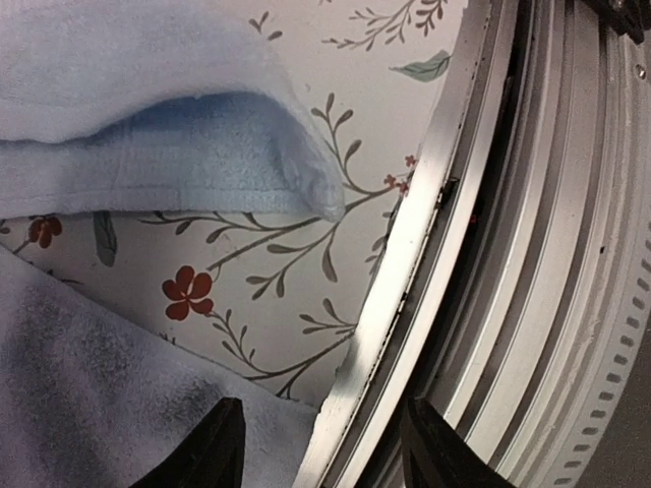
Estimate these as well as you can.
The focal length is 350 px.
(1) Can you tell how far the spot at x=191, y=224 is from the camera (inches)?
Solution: 4.2
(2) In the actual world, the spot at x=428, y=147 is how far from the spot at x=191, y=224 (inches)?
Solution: 3.5
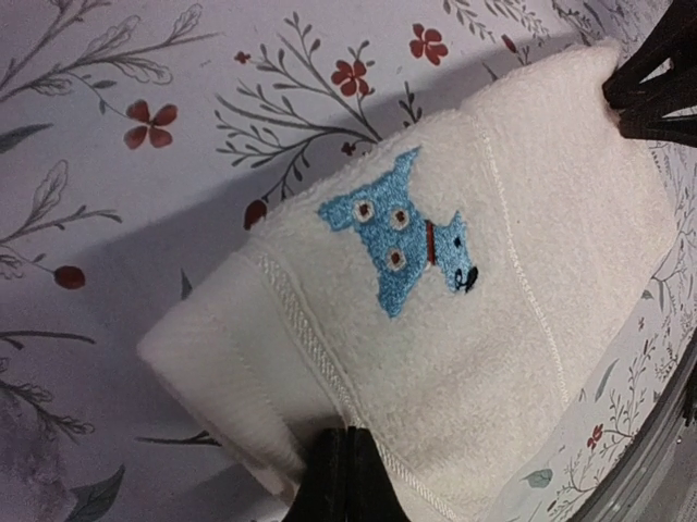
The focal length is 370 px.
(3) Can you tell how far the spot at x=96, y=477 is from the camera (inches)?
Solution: 2.8
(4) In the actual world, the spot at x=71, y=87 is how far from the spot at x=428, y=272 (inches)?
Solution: 4.3
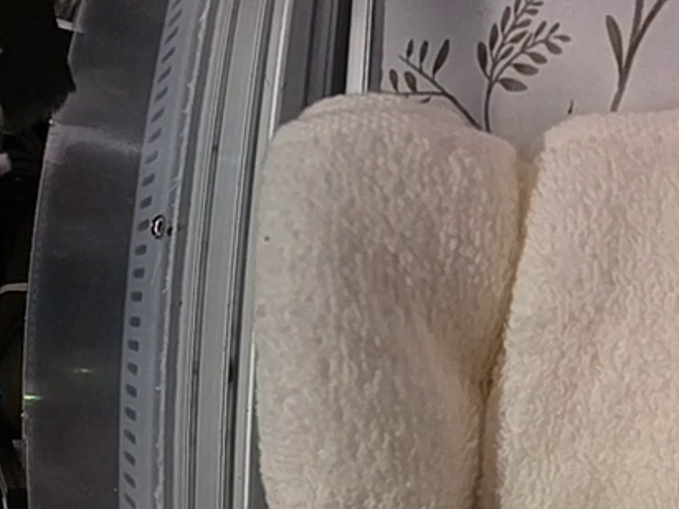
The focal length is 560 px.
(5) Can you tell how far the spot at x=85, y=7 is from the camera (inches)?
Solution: 21.7
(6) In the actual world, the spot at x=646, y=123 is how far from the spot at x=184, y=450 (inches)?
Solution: 7.4
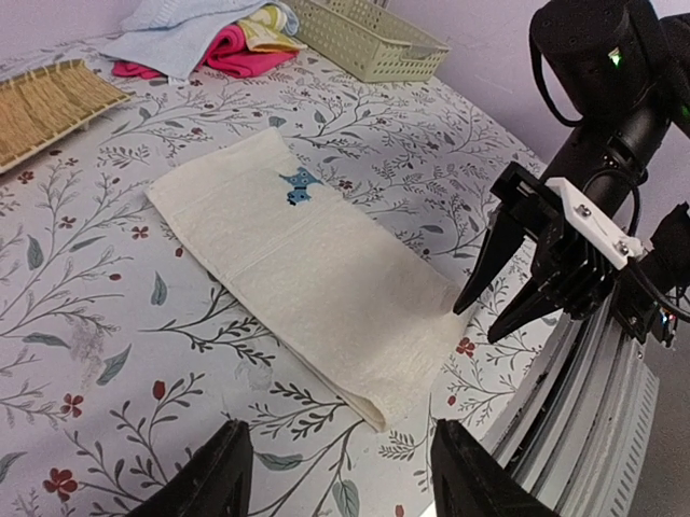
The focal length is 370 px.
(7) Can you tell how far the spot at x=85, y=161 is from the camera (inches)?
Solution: 10.5
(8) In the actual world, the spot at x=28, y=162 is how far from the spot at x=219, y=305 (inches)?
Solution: 9.3
